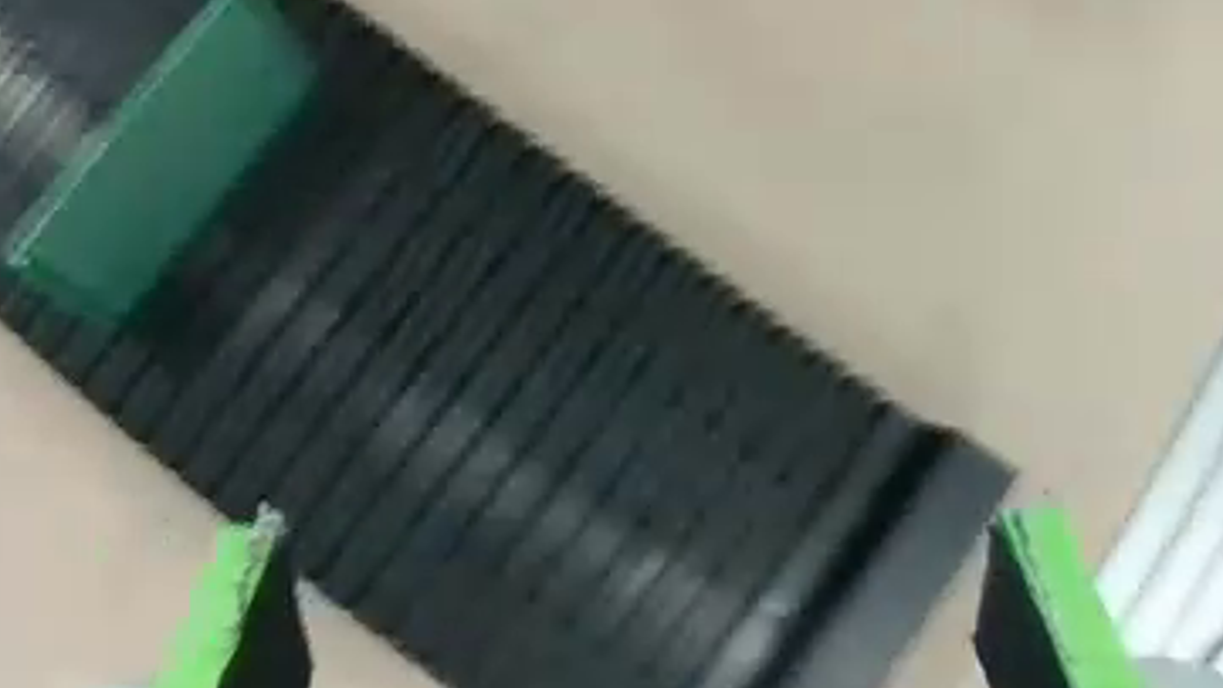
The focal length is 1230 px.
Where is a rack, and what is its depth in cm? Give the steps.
Position in the image: (520, 391)
Edge pixels: (225, 509), (505, 126)
Size in the image = sqrt((505 - 225)^2 + (509 - 126)^2) = 474 px
True size: about 17.4 cm
Distance = focal length * true size / size in the image = 1230 * 17.4 / 474 = 45.2 cm
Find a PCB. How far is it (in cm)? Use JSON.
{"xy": [160, 150], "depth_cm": 38.8}
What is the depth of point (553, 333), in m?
0.437
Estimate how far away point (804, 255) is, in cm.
47.9
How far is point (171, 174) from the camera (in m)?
0.399
